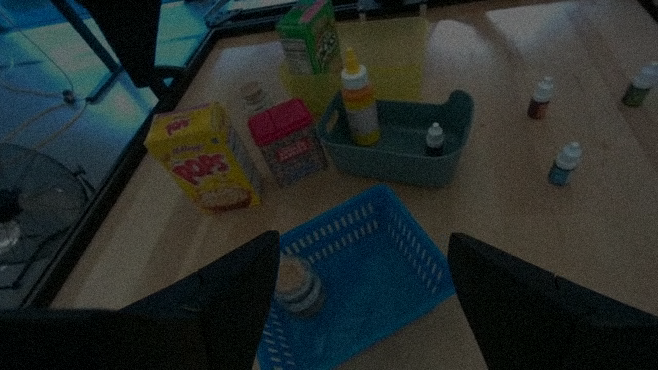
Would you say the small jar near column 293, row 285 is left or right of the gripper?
left
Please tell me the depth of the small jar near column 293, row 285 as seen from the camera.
about 0.259 m
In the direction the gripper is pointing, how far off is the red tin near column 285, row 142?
about 0.251 m
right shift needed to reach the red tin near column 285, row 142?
nope
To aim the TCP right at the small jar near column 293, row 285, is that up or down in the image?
down
